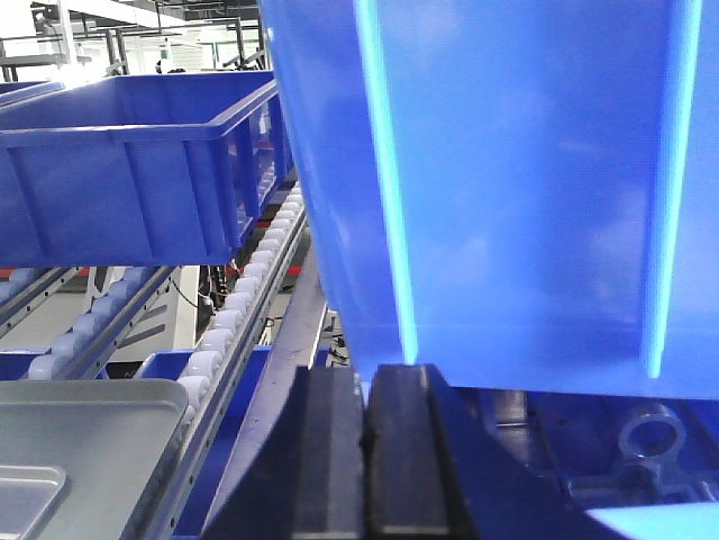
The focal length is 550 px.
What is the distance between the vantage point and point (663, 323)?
187mm

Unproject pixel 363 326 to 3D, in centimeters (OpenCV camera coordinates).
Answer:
(0.2, 3.0, 22.3)

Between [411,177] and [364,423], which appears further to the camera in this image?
[411,177]

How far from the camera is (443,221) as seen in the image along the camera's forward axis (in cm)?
18.8

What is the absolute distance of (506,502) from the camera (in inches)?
2.75

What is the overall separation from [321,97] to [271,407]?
269mm

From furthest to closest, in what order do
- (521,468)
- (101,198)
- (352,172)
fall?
(101,198)
(352,172)
(521,468)

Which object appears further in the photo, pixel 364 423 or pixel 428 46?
pixel 428 46

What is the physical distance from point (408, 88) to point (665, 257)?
0.316ft

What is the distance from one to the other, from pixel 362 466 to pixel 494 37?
12.5 centimetres

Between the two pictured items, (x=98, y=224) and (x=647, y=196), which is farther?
(x=98, y=224)

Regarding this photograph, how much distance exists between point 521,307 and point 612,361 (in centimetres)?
3.8

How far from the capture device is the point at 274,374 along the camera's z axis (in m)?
0.42

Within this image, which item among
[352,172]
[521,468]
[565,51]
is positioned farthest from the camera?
[352,172]

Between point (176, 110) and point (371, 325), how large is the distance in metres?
0.84

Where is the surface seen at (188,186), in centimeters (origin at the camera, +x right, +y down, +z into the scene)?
(-18.5, -7.1, 60.6)

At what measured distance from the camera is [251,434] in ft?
1.22

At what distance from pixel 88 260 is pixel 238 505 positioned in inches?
25.51

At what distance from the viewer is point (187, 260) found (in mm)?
644

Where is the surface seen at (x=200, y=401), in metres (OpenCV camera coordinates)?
(-0.136, 0.129, 0.481)

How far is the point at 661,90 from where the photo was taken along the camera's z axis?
0.514 ft

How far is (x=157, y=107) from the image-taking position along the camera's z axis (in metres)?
0.96

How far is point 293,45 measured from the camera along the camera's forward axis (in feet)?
0.57
